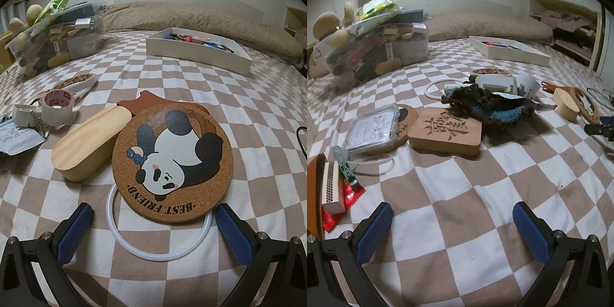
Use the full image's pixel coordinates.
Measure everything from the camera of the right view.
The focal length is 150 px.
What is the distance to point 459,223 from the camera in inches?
3.97

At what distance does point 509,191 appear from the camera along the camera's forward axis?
11.9 centimetres

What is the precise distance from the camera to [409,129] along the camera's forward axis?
6.38 inches

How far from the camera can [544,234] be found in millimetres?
64

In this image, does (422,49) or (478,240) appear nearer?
(478,240)

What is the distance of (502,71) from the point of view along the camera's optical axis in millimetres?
281

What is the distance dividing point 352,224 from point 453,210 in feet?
0.310

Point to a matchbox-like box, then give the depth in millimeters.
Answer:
(331, 184), 92 millimeters

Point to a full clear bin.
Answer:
(376, 47)

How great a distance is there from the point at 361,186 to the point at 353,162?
1.38 inches

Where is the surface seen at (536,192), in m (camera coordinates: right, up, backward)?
(0.070, -0.035, -0.116)

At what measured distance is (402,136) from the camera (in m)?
0.155

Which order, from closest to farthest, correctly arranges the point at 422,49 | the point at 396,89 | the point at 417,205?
the point at 417,205 → the point at 396,89 → the point at 422,49

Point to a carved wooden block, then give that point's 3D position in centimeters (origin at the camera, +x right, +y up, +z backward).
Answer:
[445, 130], at (-1.5, 2.4, -14.7)

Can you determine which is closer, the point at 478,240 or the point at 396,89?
the point at 478,240

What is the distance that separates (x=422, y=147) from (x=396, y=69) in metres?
0.374

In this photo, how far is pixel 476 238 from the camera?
92 mm

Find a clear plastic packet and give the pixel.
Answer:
(372,130)

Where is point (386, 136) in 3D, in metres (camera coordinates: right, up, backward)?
(-0.081, 0.019, -0.144)

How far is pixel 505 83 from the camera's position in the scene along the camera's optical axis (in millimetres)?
176

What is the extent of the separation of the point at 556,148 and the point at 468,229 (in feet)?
0.468
